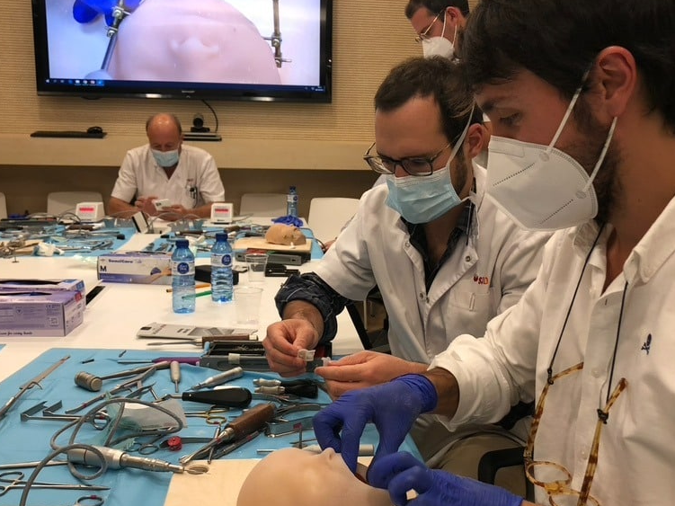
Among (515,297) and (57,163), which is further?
(57,163)

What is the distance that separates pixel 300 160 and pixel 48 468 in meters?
4.03

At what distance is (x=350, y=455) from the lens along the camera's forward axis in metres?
1.01

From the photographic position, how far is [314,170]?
523cm

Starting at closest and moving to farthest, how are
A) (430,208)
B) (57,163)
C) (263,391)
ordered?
(263,391) < (430,208) < (57,163)

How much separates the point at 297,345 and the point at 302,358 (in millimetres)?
43

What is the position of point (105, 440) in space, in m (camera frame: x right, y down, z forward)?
(-0.42, 0.34, 1.18)

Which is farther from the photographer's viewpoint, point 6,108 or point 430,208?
point 6,108

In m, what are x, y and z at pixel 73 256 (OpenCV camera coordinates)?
(-1.17, 0.02, 2.89)

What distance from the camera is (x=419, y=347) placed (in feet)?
5.85

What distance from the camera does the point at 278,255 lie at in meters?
2.77

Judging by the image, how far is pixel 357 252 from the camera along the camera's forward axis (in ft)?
6.19

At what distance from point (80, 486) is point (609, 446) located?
0.83 metres

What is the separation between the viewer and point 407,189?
5.33ft

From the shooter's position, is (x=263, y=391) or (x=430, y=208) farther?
(x=430, y=208)

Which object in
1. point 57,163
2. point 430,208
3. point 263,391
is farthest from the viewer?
point 57,163

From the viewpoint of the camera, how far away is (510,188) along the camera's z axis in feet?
3.60

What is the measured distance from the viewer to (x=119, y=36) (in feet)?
15.8

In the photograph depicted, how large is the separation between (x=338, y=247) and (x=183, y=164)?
297 cm

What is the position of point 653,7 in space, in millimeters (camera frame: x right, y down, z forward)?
(433, -335, 870)

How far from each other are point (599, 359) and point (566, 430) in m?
0.15

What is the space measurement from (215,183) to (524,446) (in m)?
3.63

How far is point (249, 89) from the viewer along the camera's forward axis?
4.98 m
